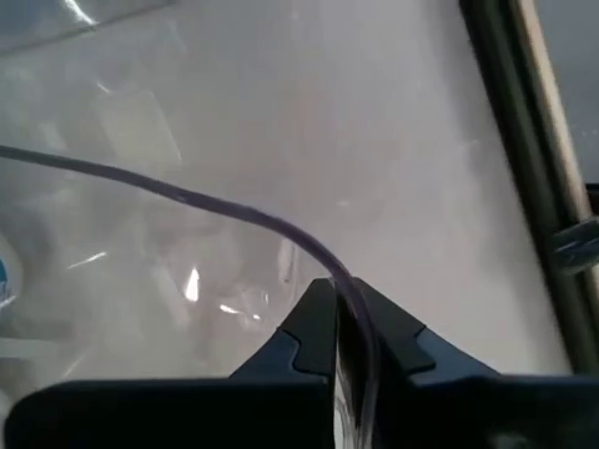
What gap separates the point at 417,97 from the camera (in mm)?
211

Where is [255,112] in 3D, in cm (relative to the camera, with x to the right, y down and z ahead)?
(-2.1, -5.4, 19.7)

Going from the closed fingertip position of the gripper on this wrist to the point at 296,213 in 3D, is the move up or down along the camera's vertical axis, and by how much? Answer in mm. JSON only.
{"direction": "up", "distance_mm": 24}

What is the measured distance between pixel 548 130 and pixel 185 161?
19.0 centimetres

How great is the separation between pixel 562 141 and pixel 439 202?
76mm

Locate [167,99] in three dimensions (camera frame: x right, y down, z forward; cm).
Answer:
(-6.1, -5.9, 19.0)

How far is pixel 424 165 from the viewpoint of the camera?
21.5 cm

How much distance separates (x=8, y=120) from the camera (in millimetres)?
178

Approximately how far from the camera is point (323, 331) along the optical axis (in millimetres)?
74

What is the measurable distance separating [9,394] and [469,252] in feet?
0.799

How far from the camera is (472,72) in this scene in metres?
0.214

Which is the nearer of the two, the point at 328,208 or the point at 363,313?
the point at 363,313

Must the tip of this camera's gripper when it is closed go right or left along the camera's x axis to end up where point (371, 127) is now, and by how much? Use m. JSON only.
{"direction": "right", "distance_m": 0.025}

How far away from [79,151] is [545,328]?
271 mm

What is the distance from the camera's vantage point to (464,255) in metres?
0.225

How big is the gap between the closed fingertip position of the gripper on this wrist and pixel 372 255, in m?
0.110

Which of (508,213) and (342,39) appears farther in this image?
(508,213)

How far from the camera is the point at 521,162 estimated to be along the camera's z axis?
0.220m

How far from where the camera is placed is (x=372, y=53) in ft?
0.670

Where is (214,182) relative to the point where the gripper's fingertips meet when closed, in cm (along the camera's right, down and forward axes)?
(-5.3, -3.9, 8.8)

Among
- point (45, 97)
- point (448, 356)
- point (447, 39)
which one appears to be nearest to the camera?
point (448, 356)

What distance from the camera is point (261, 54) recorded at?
19.5 centimetres

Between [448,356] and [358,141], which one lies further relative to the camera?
[358,141]

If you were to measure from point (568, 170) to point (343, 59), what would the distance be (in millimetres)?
138

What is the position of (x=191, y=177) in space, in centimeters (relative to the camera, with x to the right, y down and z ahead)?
(-5.2, -2.2, 19.5)

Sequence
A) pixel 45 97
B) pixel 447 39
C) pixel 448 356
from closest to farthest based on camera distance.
pixel 448 356
pixel 45 97
pixel 447 39

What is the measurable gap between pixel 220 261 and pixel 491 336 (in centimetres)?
16.1
